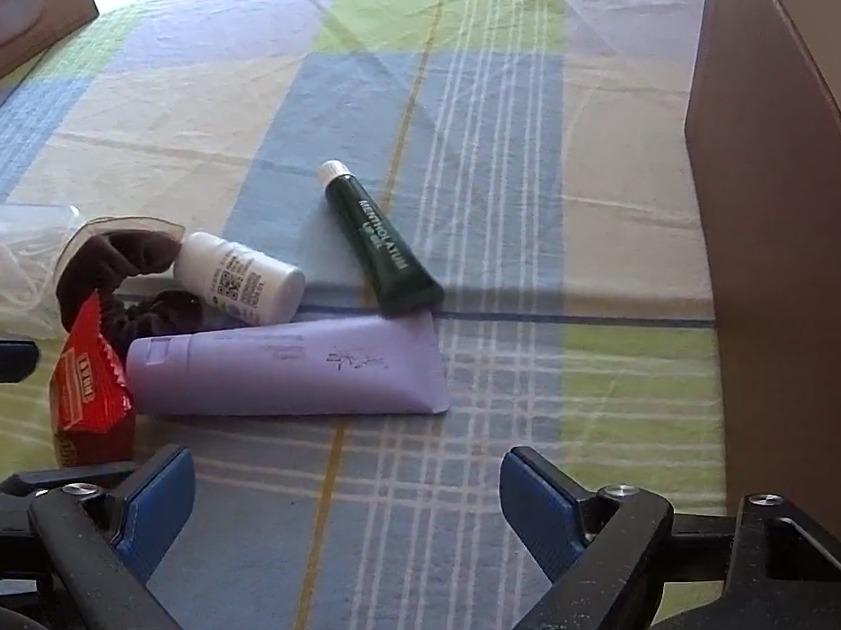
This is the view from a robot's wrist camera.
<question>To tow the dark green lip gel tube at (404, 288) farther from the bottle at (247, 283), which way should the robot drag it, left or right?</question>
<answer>right</answer>
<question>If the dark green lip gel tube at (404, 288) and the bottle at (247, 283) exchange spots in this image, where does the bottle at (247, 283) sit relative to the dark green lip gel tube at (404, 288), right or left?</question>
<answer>right</answer>
